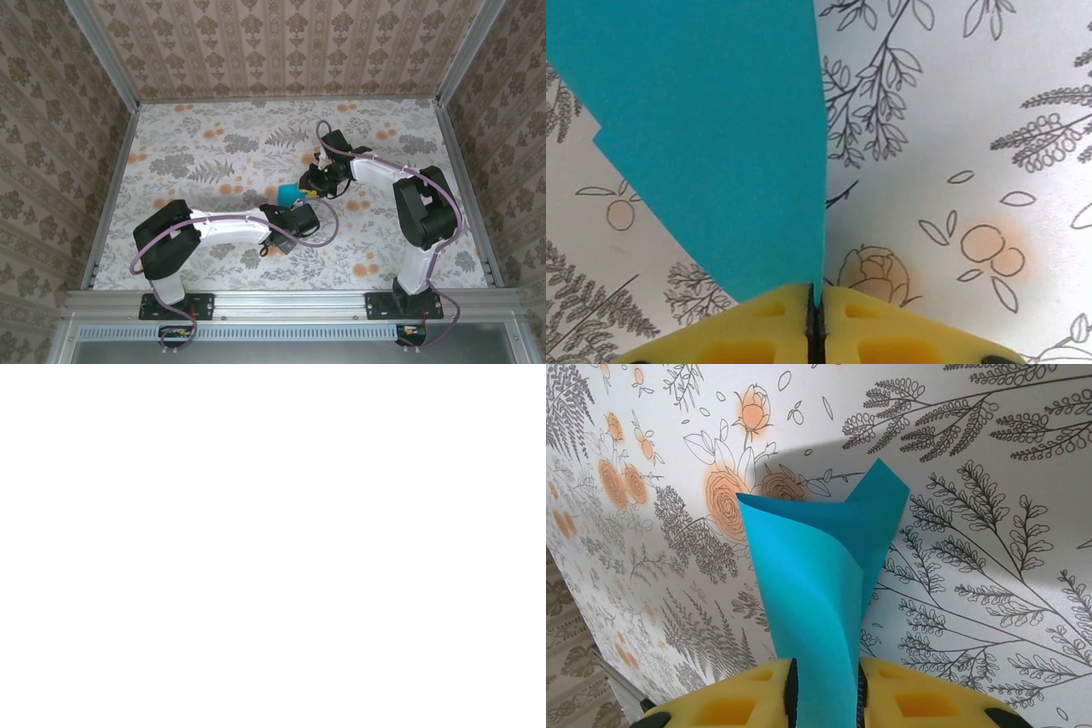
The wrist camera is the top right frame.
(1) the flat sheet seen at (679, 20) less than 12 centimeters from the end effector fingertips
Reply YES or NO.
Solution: YES
